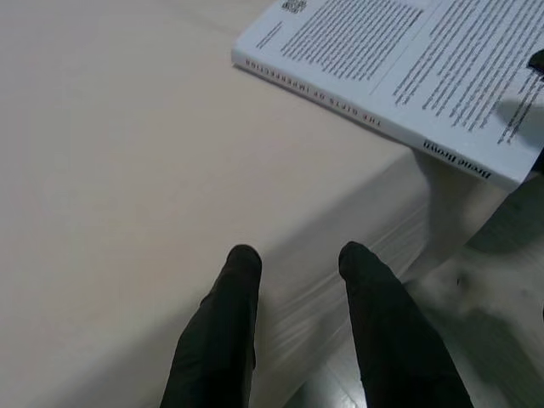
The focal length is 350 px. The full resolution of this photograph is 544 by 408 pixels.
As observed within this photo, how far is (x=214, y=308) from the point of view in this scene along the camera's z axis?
0.075 metres

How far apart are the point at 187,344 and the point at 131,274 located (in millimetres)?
112

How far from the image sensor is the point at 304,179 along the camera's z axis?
0.185 m

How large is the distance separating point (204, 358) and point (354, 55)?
0.209 metres

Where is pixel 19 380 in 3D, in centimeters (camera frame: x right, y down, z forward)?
(-11.1, 7.6, 15.0)

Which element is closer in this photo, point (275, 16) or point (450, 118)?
point (450, 118)

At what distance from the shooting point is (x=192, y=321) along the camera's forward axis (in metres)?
0.076

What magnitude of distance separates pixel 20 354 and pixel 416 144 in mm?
220

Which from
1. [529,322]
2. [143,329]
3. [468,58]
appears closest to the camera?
[143,329]

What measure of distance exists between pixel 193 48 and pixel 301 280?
0.582 ft

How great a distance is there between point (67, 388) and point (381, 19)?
27.4 cm

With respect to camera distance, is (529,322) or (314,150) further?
(529,322)

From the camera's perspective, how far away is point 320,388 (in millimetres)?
536

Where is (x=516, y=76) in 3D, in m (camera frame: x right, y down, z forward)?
(0.141, -0.076, 0.201)

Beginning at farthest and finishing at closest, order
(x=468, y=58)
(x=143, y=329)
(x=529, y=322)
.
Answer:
(x=529, y=322) → (x=468, y=58) → (x=143, y=329)

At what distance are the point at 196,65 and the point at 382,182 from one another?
14.7 cm

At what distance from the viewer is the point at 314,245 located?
0.192 meters

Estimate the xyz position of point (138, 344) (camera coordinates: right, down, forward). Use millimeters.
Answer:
(-65, 66, 163)

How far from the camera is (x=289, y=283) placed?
0.194m

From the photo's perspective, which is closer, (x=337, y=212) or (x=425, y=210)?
(x=337, y=212)

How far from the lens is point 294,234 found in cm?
18.1

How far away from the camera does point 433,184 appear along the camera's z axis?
0.739 feet

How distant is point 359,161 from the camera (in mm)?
190
